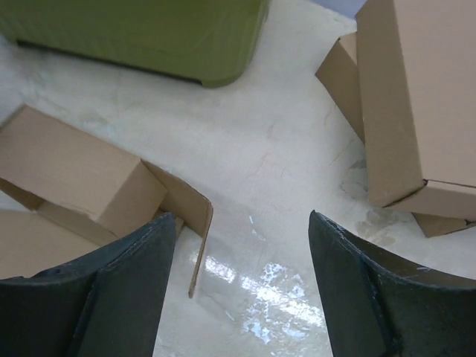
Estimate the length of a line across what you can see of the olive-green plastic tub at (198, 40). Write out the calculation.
Physical size ≈ 26.7 cm
Opposite edges: (32, 43), (256, 43)
Size in pixels = 256 - 32 = 224 px
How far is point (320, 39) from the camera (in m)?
0.438
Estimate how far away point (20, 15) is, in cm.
30.4
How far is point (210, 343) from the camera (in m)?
0.271
